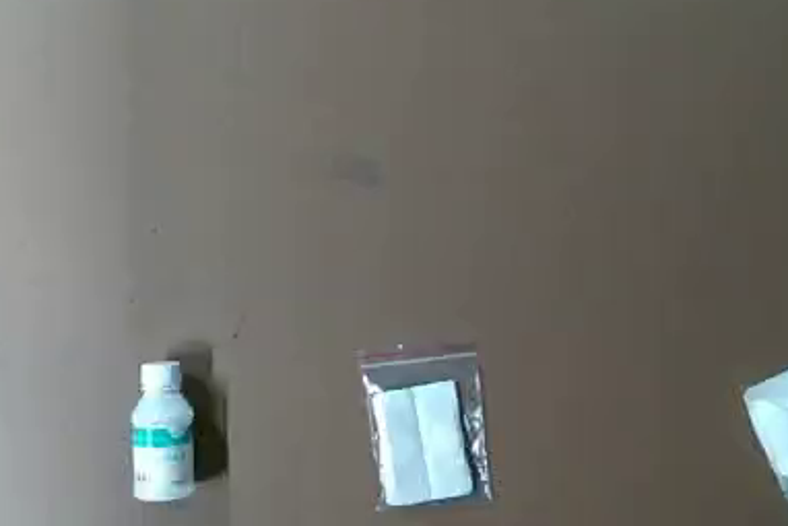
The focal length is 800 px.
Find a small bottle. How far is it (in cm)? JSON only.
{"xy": [161, 413], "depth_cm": 58.3}
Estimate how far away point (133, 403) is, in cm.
62.3
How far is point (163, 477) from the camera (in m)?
0.58
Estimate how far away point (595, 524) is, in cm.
61.9
